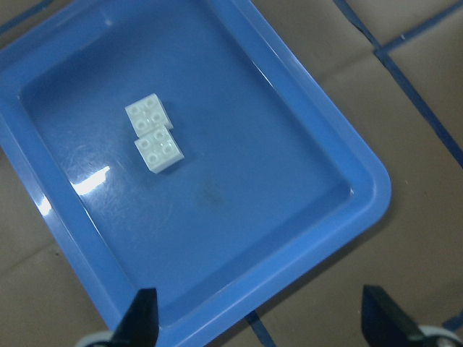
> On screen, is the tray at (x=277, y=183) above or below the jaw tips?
Above
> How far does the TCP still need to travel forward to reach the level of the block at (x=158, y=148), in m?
Approx. 0.158 m
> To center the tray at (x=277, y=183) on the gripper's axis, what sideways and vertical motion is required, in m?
0.029 m right, 0.031 m up
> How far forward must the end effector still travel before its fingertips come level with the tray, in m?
Approx. 0.158 m
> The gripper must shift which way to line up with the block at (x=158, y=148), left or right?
Left
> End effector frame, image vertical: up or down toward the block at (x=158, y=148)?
Up
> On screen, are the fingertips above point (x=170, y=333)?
Yes
